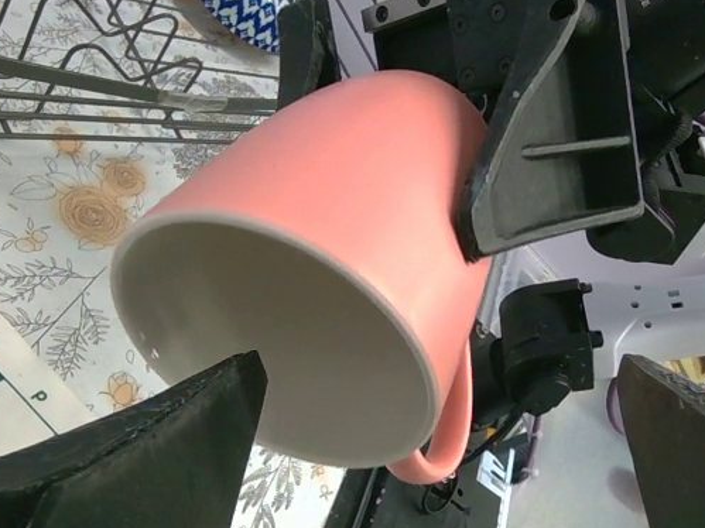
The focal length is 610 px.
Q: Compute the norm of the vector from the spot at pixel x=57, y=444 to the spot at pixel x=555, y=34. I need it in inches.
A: 6 in.
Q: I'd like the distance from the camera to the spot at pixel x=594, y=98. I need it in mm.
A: 183 mm.
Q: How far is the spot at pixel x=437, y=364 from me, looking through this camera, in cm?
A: 13 cm.
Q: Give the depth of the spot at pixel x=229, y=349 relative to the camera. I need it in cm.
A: 17 cm.
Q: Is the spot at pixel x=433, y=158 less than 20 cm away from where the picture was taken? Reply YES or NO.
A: YES.
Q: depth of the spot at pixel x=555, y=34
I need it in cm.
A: 16 cm.
